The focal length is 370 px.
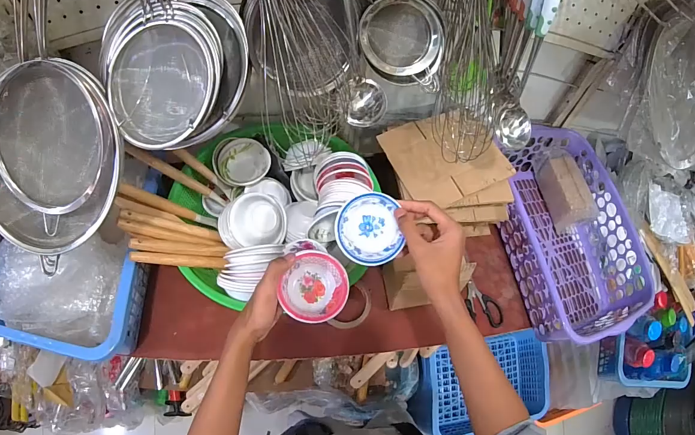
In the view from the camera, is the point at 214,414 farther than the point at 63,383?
No

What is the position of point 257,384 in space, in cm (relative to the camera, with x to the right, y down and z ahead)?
(-24.8, 48.2, 96.5)

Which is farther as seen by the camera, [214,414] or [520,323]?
[520,323]

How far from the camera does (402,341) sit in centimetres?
61.9

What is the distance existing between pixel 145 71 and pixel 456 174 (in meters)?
0.479

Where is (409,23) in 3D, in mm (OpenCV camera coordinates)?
(84, -236, 405)

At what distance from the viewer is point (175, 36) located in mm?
295

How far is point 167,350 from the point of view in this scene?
0.565m

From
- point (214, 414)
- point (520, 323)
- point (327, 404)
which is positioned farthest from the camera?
point (327, 404)

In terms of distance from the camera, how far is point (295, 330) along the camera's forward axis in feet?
1.996

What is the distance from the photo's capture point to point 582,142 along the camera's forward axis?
0.764 m

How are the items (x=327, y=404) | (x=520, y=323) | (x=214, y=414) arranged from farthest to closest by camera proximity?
(x=327, y=404)
(x=520, y=323)
(x=214, y=414)

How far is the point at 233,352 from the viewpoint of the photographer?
1.302 feet

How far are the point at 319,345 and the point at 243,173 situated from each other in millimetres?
338

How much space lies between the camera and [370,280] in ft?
2.212

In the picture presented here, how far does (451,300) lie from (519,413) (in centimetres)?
18.4

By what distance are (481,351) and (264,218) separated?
347 mm

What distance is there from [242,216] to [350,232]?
158 millimetres

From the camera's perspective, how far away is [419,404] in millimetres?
960

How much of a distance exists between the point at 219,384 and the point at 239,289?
0.148 metres

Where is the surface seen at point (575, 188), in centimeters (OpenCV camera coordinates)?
(52.3, -6.6, 72.2)

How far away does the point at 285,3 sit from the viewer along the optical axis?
15.84 inches

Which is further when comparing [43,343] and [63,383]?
[63,383]
